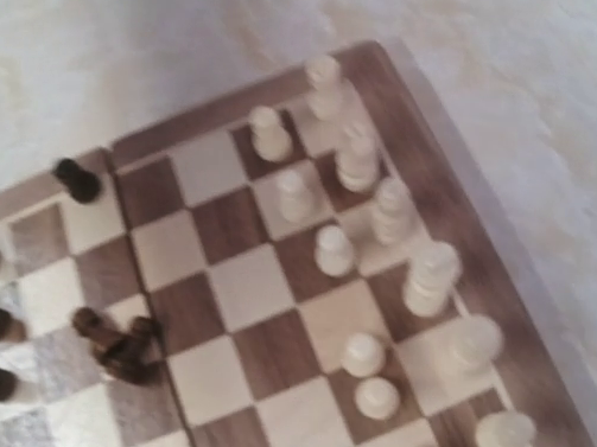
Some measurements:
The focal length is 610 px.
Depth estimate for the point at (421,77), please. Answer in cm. ~30.9 cm
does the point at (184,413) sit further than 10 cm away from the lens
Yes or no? yes
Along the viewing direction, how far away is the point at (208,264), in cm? ~25.9 cm
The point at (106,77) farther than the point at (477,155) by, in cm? ~4.9 cm
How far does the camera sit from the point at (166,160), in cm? ~28.1 cm
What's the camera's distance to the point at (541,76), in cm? ~30.1 cm
